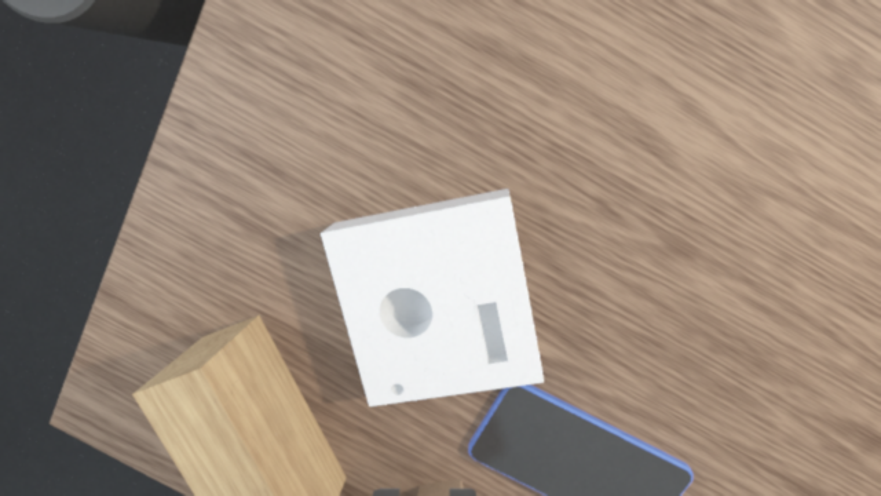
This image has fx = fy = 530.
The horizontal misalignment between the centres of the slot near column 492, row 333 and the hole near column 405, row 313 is 6 centimeters.
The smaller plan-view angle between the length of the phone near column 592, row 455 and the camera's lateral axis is 27 deg.
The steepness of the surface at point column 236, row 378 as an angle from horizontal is 90 deg.
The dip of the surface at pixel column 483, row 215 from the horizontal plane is 0 deg.
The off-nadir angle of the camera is 17 deg.
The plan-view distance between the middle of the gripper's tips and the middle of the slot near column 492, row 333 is 7 centimeters.
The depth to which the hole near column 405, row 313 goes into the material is 2 centimeters.
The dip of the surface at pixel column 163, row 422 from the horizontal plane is 0 deg.
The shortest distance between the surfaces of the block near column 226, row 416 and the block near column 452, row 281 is 6 centimeters.
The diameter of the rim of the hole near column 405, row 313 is 4 centimeters.
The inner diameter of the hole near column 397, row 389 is 1 centimeter.
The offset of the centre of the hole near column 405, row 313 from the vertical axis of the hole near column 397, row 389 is 6 centimeters.
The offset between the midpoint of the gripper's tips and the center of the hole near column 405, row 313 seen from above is 7 centimeters.
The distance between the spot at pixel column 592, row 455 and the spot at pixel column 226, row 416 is 26 centimeters.
